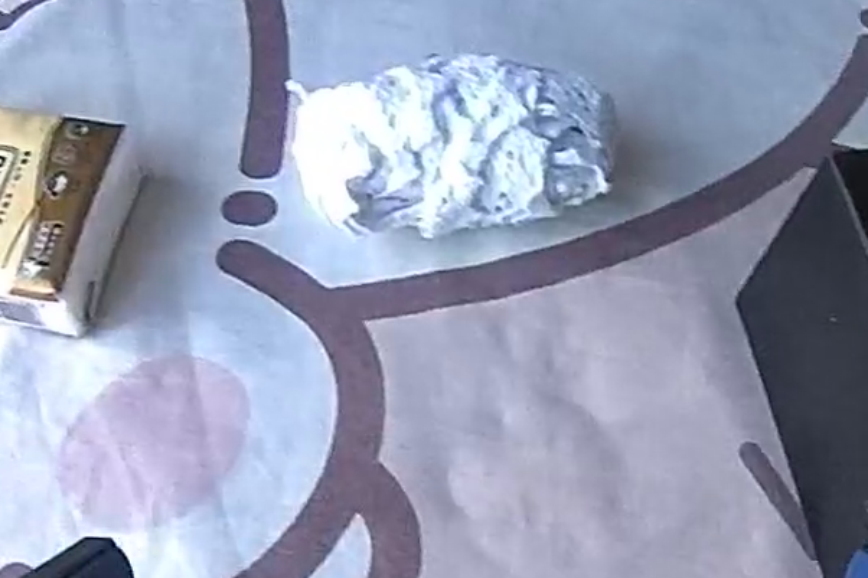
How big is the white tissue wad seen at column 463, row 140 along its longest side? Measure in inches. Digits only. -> 3.2
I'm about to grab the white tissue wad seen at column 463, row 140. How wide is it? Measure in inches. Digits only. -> 1.7
